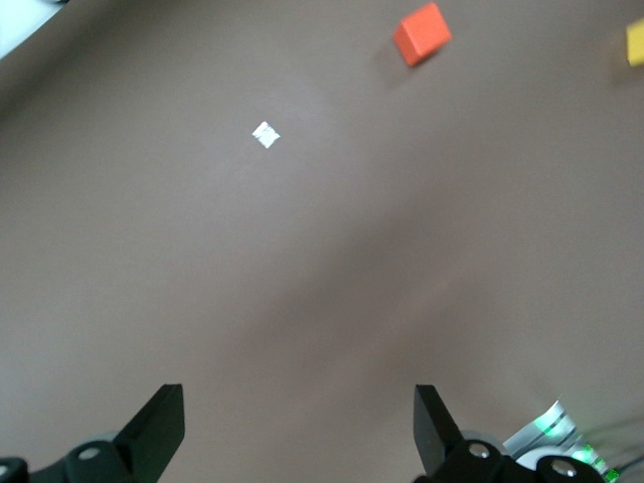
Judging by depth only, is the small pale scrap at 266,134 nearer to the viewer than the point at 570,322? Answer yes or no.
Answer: yes
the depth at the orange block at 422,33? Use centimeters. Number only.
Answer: 49.9
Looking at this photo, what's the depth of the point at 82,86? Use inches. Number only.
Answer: 20.3
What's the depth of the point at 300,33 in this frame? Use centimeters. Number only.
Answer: 52.9
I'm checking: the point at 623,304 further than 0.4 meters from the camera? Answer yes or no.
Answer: yes
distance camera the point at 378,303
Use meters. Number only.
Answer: 0.602
